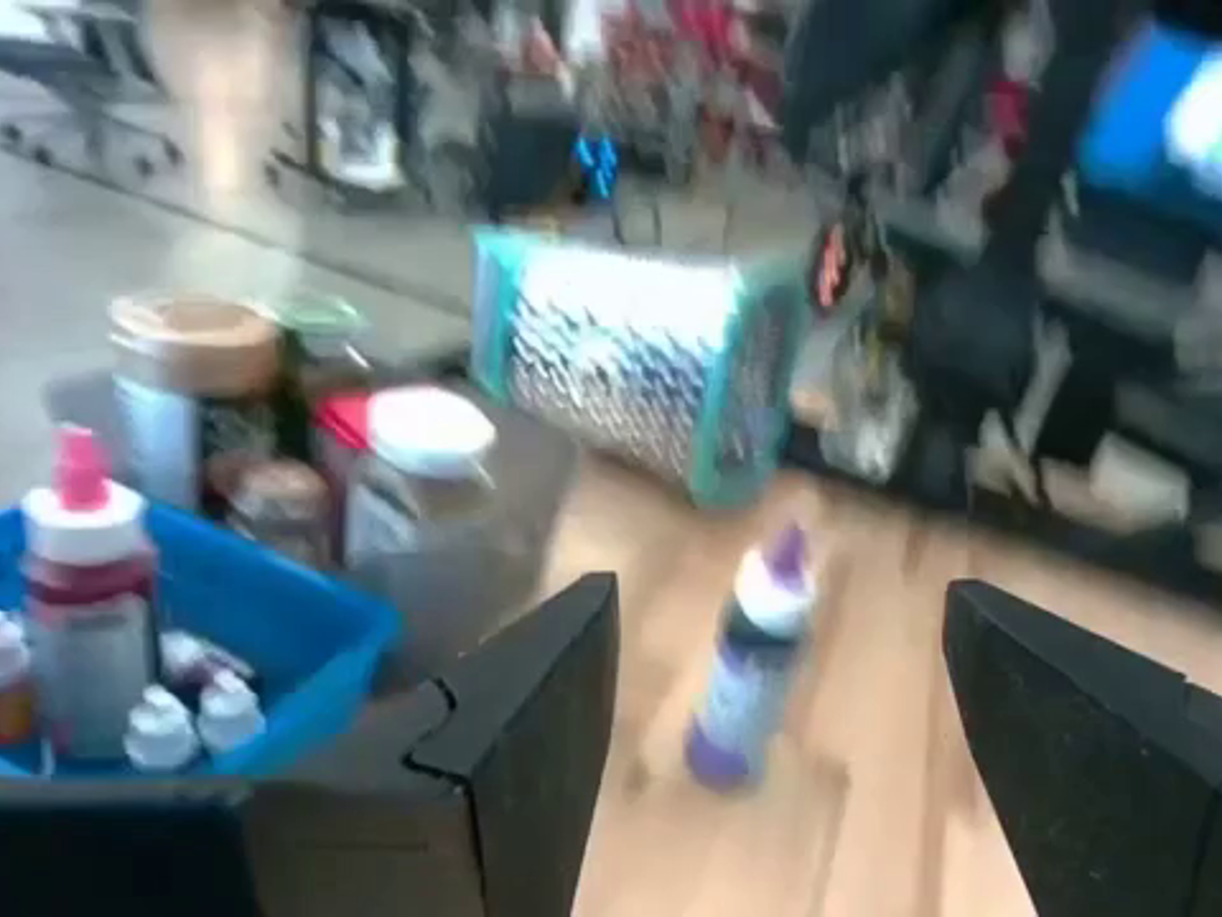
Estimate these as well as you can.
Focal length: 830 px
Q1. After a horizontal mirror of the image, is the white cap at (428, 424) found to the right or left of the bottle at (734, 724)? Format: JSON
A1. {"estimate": "right"}

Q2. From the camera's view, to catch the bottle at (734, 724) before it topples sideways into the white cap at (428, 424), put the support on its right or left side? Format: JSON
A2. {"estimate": "left"}

